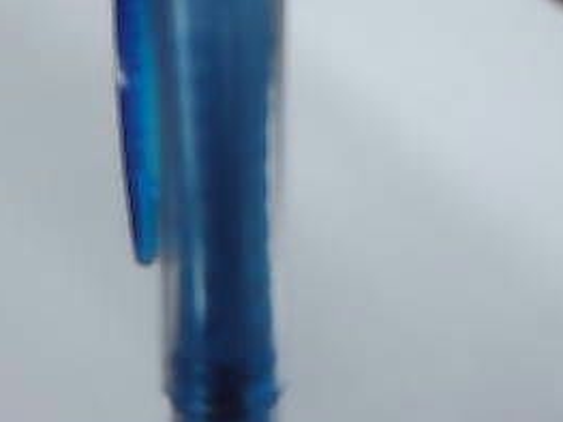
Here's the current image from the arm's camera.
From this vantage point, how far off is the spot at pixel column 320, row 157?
approximately 42.8 cm
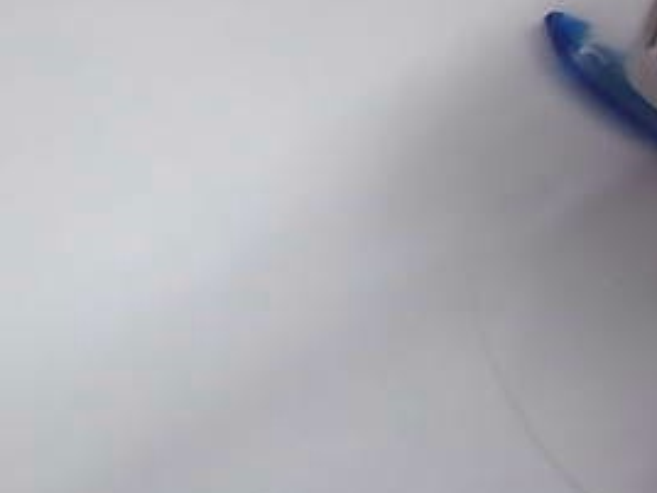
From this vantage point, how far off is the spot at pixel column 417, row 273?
approximately 33.6 cm
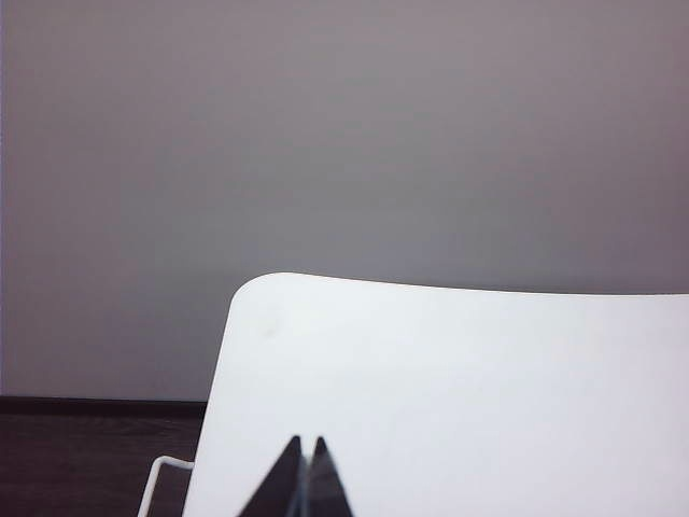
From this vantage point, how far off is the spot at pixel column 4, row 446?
approximately 107.3 cm
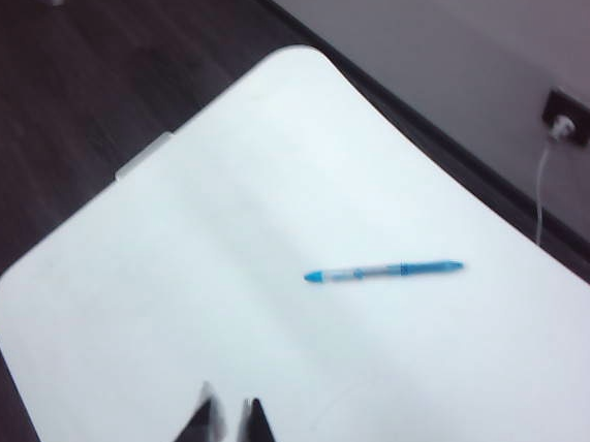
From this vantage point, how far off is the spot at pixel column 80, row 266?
approximately 49.4 cm
